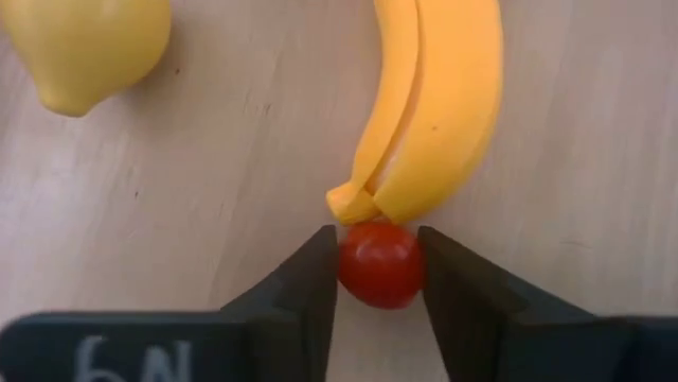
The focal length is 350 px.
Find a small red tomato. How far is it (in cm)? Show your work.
Location: (378, 263)
Opposite edges: (380, 220), (380, 308)
Span in pixels = 308 - 220 = 88 px
Real span ≈ 2.5 cm
Depth = focal length * real span / span in pixels = 350 * 2.5 / 88 = 9.9 cm
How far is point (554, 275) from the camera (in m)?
0.109
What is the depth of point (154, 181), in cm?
12.3
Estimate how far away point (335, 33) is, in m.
0.121
